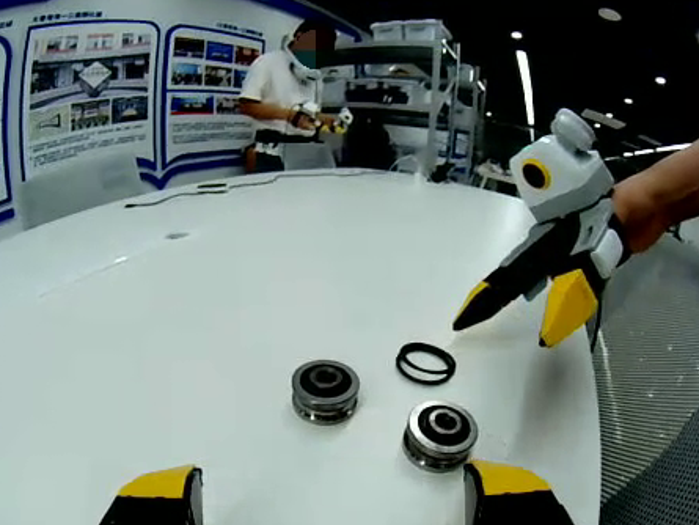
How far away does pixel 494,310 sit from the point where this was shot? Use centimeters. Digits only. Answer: 27.7
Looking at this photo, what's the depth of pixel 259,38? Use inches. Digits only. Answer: 91.1
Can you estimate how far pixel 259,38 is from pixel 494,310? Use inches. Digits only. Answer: 117.5
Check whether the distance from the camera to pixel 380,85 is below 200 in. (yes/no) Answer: Yes
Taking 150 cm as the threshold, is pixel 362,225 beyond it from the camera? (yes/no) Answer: No
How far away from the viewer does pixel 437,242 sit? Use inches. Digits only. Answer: 22.3
